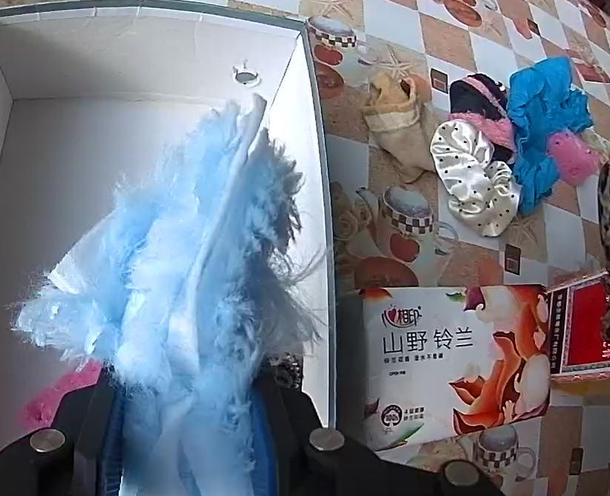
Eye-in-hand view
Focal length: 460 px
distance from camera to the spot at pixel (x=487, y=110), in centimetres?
About 36.9 cm.
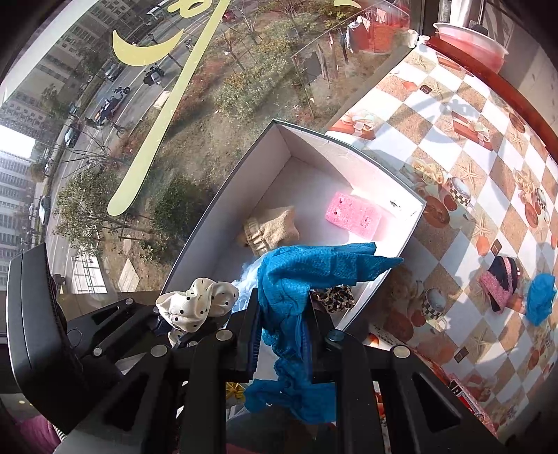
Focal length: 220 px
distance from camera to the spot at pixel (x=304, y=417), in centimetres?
About 10.3 cm.
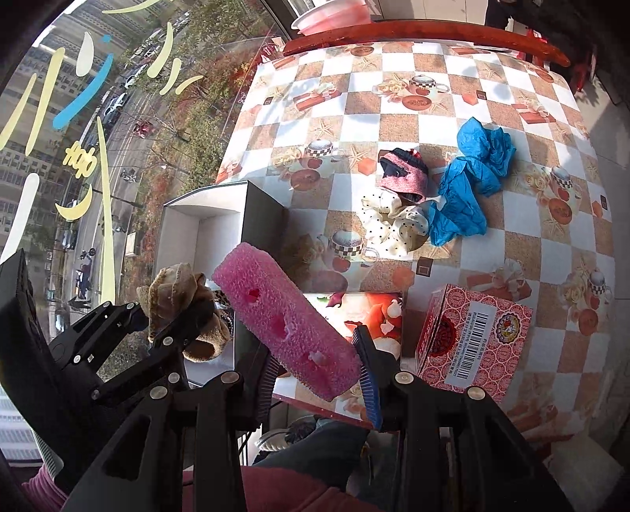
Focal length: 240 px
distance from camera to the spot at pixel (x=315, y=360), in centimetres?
About 9.2 cm.
